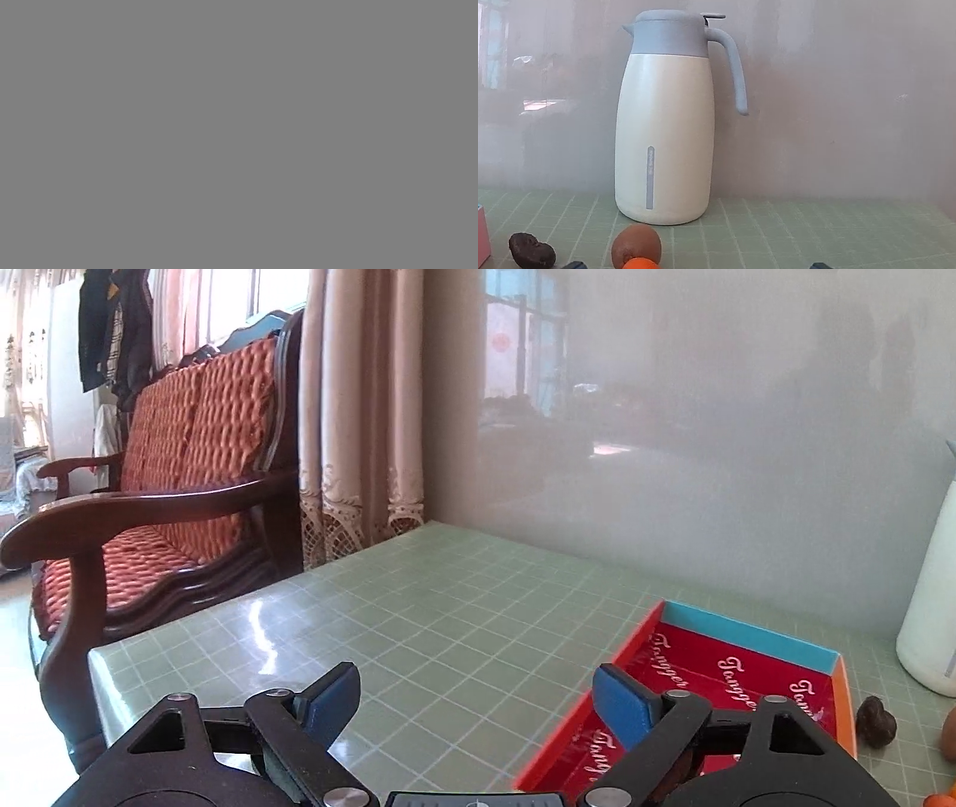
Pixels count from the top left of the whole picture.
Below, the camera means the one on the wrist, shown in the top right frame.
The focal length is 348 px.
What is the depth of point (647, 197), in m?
0.411
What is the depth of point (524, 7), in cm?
44.2
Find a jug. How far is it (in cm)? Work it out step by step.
Pixel: (667, 129)
Edge pixels: (674, 225), (689, 12)
Apparent span = sqrt((689 - 674)**2 + (225 - 12)**2) = 214 px
Real span ~ 25.7 cm
Distance from the camera = focal length * real span / apparent span = 348 * 25.7 / 214 = 41.8 cm
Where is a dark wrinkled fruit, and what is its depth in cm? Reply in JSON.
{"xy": [532, 251], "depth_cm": 29.9}
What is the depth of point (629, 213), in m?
0.432
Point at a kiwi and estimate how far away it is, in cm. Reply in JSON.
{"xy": [636, 248], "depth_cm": 30.0}
